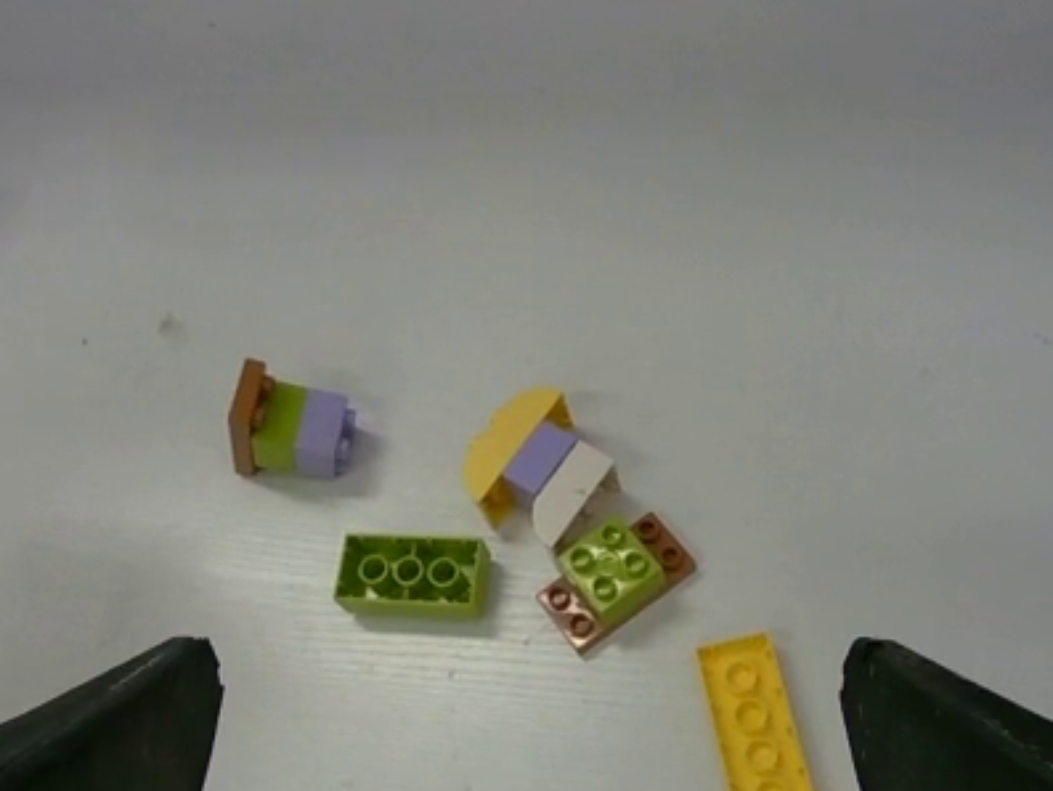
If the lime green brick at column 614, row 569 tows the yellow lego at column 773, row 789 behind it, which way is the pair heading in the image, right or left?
Left.

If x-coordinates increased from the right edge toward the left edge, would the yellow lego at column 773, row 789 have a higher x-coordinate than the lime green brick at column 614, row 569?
No.

